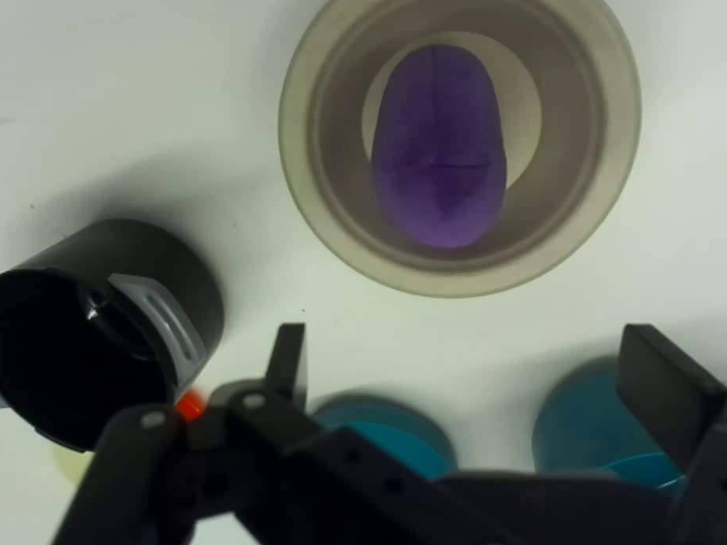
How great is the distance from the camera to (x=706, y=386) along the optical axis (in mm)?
127

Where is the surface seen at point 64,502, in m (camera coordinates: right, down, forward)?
(-0.249, 0.191, 0.473)

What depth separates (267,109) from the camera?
301 mm

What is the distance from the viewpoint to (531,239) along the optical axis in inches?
10.76

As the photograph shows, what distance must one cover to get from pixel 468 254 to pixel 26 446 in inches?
15.22

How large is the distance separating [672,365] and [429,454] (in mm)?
231

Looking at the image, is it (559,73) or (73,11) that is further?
(73,11)

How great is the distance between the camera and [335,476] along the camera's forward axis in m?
0.087

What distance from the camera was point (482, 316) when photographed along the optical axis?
0.341 metres

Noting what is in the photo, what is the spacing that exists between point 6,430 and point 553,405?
40.6 centimetres

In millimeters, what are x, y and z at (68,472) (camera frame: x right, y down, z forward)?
(-206, 141, 399)

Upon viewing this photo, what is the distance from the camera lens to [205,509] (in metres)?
0.116

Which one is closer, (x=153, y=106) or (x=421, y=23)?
(x=421, y=23)

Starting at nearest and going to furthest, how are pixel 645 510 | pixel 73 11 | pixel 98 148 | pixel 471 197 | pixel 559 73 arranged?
pixel 645 510 → pixel 471 197 → pixel 559 73 → pixel 73 11 → pixel 98 148

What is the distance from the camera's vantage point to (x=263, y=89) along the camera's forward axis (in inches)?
11.70

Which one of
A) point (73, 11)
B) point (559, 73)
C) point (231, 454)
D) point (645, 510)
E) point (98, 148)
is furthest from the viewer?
point (98, 148)

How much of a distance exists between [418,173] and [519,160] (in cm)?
7.5

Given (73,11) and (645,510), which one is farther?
(73,11)

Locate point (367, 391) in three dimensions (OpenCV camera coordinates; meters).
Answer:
(0.002, 0.078, 0.376)

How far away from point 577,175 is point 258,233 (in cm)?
17.4

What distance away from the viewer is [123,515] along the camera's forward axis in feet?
0.275

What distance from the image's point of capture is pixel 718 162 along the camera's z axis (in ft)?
0.934

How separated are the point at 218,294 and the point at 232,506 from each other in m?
0.242
